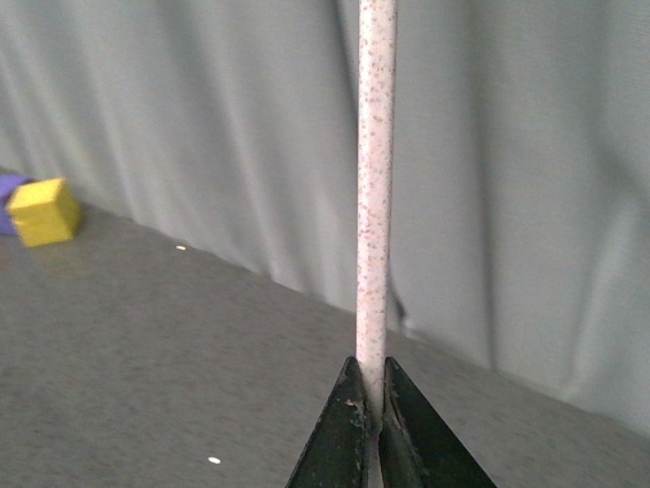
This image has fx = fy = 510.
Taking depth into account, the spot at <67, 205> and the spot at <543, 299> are 59 cm apart.
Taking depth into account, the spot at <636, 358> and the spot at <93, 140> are 61 cm apart.
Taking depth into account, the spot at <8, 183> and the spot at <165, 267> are 28 cm apart.
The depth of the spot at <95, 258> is 63 cm.
